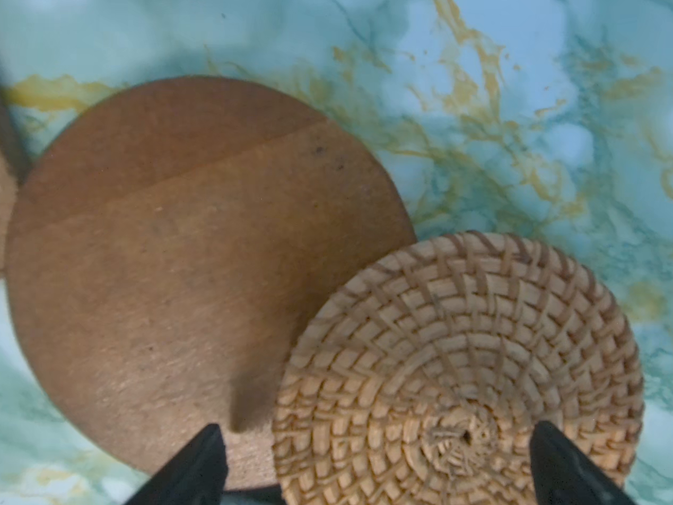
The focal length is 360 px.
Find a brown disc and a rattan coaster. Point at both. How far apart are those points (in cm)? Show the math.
Brown disc: pixel (191, 283), depth ≈ 9.7 cm
Rattan coaster: pixel (457, 369), depth ≈ 9.6 cm
Difference in the image plane ≈ 7.6 cm
Depth difference = 9.7 − 9.6 = 0.1 cm
Total distance = √(difference in the image plane² + depth difference²) = √(7.6² + 0.1²) = 7.6 cm
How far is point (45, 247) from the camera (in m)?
0.093
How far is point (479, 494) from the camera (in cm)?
10.4
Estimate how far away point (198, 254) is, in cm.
9.6
